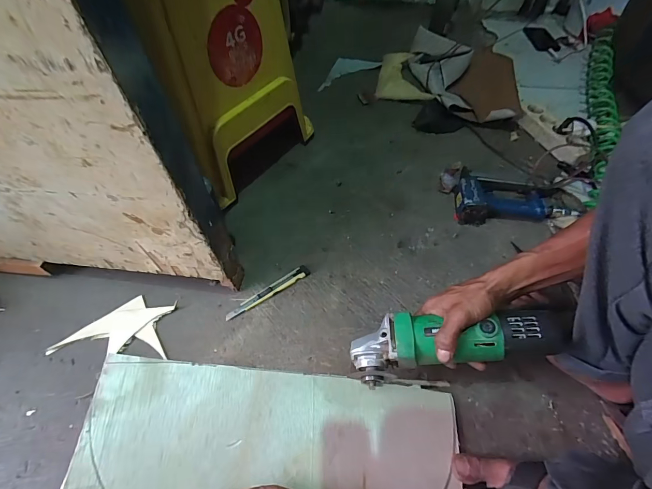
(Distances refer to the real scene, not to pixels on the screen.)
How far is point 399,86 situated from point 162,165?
0.797 metres

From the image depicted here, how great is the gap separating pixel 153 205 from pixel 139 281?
10.47 inches

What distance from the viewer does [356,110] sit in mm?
922

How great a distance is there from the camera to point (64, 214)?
457 millimetres

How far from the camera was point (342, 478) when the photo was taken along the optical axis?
15.56 inches

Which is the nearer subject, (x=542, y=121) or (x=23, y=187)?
(x=23, y=187)

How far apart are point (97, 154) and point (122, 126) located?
0.196ft

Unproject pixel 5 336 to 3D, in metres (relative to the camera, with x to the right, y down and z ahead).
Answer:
(-0.518, 0.149, 0.561)

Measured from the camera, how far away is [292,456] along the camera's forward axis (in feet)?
1.261

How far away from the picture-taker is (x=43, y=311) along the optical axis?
1.926ft

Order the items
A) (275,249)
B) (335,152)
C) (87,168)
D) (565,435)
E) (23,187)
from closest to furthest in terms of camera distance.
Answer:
(87,168) → (23,187) → (565,435) → (275,249) → (335,152)

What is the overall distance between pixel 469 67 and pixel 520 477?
1.003 m

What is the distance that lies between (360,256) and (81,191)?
441 mm

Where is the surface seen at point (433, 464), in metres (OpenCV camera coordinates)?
(0.136, 0.279, 0.440)

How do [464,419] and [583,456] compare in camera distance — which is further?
[464,419]

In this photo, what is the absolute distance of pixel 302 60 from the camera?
102.1 centimetres

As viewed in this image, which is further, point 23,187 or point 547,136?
point 547,136

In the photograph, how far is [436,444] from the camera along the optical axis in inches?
17.96

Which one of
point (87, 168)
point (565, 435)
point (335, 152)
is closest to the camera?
point (87, 168)

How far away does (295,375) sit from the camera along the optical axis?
42.1 cm

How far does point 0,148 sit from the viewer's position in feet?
1.199

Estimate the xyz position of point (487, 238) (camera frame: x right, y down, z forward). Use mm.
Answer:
(321, -13, 690)

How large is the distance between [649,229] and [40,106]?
1.687 feet
